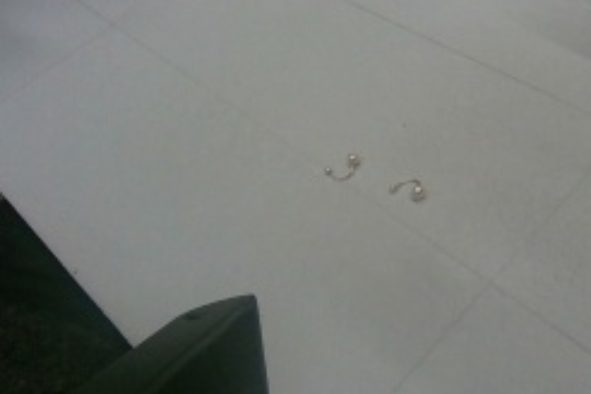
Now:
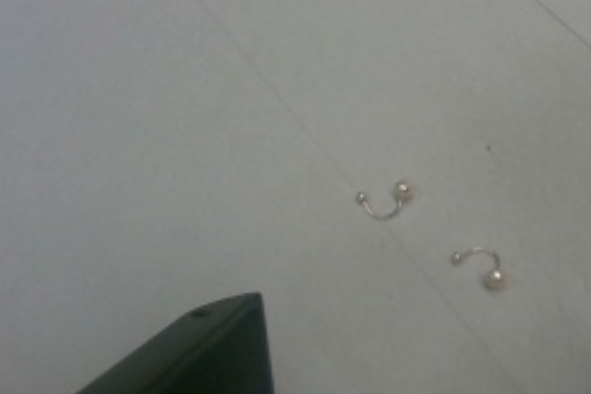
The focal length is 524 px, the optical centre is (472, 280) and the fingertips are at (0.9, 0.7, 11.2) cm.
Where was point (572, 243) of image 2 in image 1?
[465, 163]
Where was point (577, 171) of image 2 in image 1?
[462, 123]
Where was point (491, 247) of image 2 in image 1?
[413, 177]
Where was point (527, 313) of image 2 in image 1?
[442, 208]
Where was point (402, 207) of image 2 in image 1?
[355, 170]
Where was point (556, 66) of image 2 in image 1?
[439, 68]
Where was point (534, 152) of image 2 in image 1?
[433, 119]
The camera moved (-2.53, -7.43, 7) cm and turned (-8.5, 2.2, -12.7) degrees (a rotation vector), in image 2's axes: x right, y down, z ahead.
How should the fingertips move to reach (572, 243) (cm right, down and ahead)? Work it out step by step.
In image 1: (465, 163)
Lens distortion: small
Corrected for the turn = (465, 163) rotated by (8.5, -2.2, 12.7) degrees = (480, 78)
Disparity in y = 78 - 243 = -165 px
Pixels from centre = 78 - 280 = -202 px
Depth = (focal length · move down - pixels from centre · move ahead) / disparity = (524 · (-7.43) - (-202) · 7) / (-165) = (-3893.32 - (-1414)) / (-165) = -2479.32 / (-165) = 15.0 cm
Right of the camera = (x - centre x) · depth / focal length = (572 - 472) · 15.0 / 524 = 2.9 cm
Down from the camera = (y - centre y) · depth / focal length = (243 - 280) · 15.0 / 524 = -1.1 cm
Offset = (right, down, depth) - fingertips = (2.9, -1.1, 15.0) - (0.9, 0.7, 11.2) = (2.0, -1.8, 3.8) cm
Would closing now pinch that exact spot? no
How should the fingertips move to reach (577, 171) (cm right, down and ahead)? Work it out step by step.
In image 1: (462, 123)
Lens distortion: small
Corrected for the turn = (462, 123) rotated by (8.5, -2.2, 12.7) degrees = (487, 34)
Disparity in y = 34 - 171 = -137 px
Pixels from centre = 34 - 280 = -246 px
Depth = (focal length · move down - pixels from centre · move ahead) / disparity = (524 · (-7.43) - (-246) · 7) / (-137) = (-3893.32 - (-1722)) / (-137) = -2171.32 / (-137) = 15.8 cm
Right of the camera = (x - centre x) · depth / focal length = (577 - 472) · 15.8 / 524 = 3.2 cm
Down from the camera = (y - centre y) · depth / focal length = (171 - 280) · 15.8 / 524 = -3.3 cm
Offset = (right, down, depth) - fingertips = (3.2, -3.3, 15.8) - (0.9, 0.7, 11.2) = (2.3, -4.0, 4.6) cm
Would closing now pinch that exact spot? no
